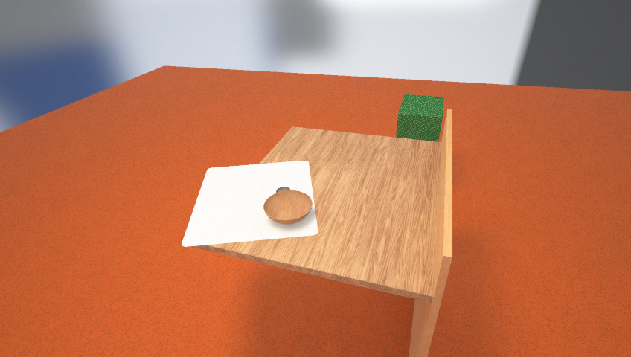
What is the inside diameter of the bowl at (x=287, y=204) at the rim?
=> 16 cm.
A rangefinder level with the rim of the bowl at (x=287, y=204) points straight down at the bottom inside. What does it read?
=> 5 cm.
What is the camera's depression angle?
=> 33 degrees.
